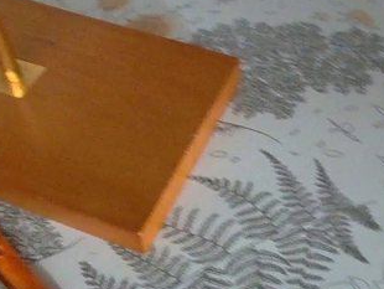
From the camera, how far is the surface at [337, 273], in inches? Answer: It's roughly 8 inches from the lens.
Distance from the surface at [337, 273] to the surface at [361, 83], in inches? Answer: About 5 inches, straight-line.
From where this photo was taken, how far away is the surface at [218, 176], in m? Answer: Estimated at 0.24 meters.
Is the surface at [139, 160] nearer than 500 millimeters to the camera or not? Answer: Yep
